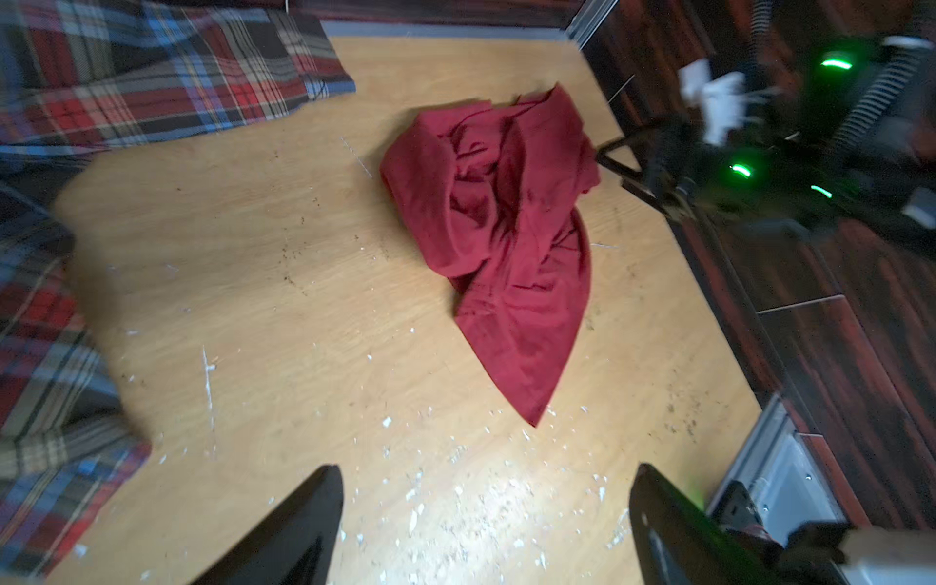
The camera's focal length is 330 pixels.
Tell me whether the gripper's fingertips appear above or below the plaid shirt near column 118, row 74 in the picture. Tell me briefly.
The gripper's fingertips appear below the plaid shirt near column 118, row 74 in the picture.

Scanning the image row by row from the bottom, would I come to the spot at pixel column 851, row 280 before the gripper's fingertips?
Nope.

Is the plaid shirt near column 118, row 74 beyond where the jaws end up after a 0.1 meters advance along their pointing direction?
Yep.

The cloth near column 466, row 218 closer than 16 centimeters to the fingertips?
Nope.

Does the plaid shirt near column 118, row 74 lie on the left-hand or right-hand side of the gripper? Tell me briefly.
The plaid shirt near column 118, row 74 lies to the gripper's left.

